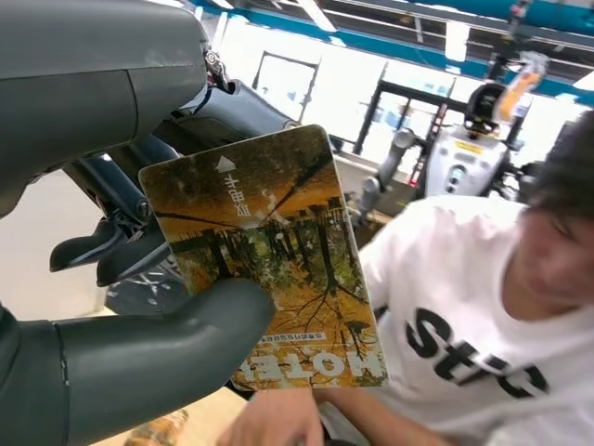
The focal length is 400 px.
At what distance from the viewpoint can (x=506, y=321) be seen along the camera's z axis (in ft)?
1.805

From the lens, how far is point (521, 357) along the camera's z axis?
535mm

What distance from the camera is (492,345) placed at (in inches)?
21.84

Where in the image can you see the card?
(276,252)

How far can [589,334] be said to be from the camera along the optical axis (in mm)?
500

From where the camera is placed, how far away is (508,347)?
54.4 cm

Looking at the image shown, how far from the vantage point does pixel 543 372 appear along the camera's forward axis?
1.719 ft

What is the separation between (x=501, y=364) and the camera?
545 millimetres
